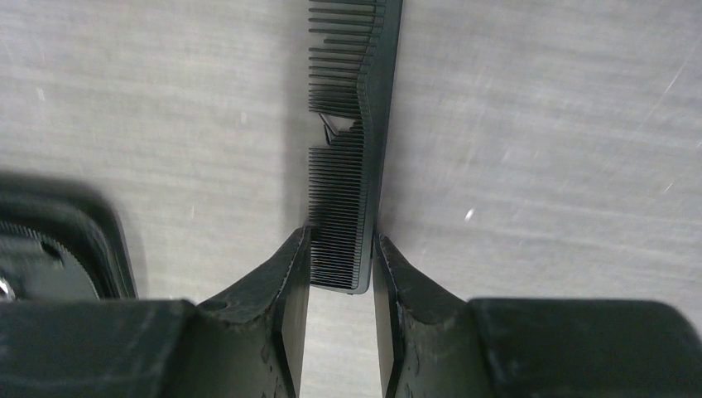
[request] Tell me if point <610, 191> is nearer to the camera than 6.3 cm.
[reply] no
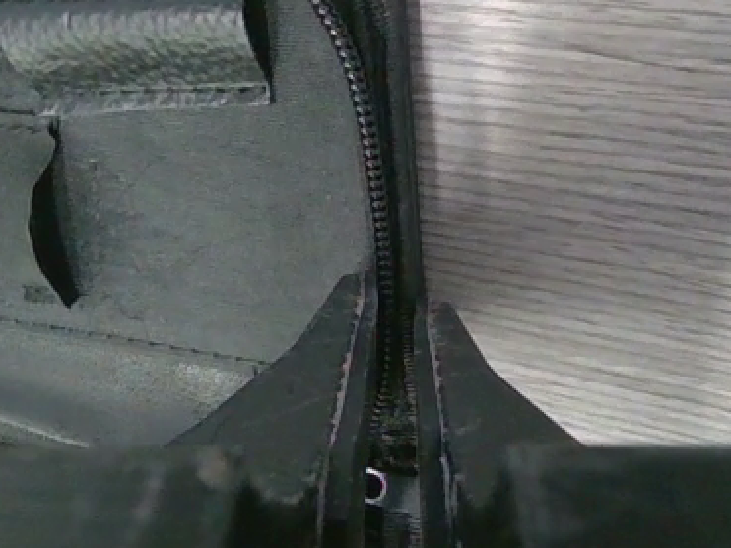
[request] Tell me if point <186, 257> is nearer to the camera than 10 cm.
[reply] no
